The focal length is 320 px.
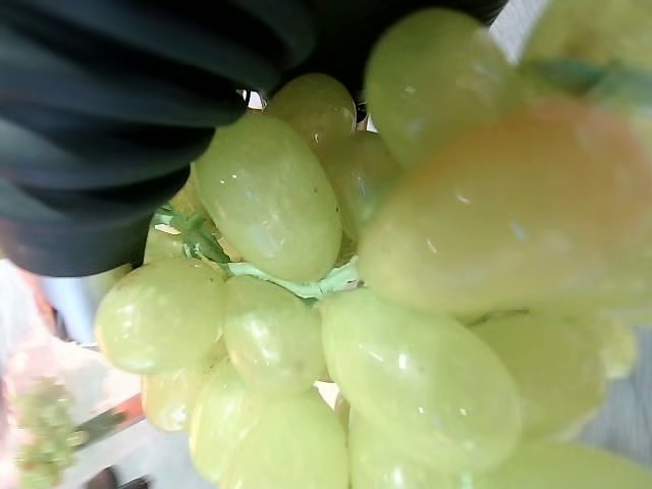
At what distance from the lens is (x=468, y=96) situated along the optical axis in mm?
67

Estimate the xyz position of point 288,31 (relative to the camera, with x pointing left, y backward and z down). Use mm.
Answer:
(4, -60, -42)

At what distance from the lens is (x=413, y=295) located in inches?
2.82

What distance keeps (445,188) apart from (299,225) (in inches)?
1.20

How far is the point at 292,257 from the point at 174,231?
3.7 cm

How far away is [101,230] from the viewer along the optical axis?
6.1cm

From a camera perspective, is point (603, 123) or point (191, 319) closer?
point (603, 123)

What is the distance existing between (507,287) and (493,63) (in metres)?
0.046

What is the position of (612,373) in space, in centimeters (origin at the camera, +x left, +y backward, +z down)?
(-6.6, -7.1, 2.5)

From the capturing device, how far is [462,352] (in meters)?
0.071

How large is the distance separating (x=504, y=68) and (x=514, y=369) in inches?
2.50

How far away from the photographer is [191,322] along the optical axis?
0.262 feet

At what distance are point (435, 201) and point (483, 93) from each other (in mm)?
25

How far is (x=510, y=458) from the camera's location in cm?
7.7

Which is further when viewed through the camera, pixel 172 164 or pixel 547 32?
pixel 547 32

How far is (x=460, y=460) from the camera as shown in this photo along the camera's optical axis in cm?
7.7

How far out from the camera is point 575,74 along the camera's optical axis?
75 mm

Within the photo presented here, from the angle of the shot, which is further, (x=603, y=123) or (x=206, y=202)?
(x=206, y=202)

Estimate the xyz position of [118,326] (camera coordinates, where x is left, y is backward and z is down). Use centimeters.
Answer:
(4.5, -7.6, 1.6)

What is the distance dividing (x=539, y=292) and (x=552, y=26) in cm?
6.7

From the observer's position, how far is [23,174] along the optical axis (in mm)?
50
